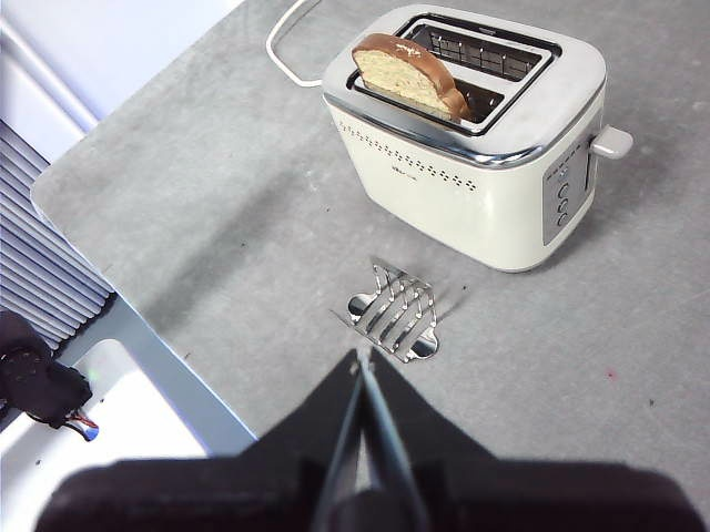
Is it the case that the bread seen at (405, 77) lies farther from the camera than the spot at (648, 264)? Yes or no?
No

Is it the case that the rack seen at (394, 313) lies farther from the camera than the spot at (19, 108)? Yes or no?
No

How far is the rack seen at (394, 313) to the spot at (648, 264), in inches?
Around 9.9 in, point to point.

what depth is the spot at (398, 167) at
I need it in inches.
Roughly 18.7 in from the viewpoint.

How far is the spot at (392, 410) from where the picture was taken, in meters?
Approximately 0.095 m.

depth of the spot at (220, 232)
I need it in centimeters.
I'd estimate 67.5 cm.

